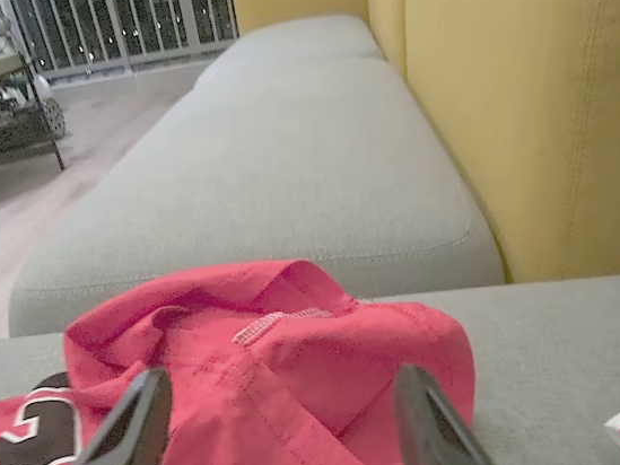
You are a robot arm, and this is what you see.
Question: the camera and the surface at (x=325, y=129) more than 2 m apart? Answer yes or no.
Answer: no

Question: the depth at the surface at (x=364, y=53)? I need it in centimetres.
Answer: 142.8 cm

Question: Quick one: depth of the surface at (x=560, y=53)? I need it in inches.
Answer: 17.3 in

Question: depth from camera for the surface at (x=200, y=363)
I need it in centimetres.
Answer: 22.7 cm

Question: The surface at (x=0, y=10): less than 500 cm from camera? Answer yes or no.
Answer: yes

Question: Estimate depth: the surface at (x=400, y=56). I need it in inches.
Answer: 52.8 in

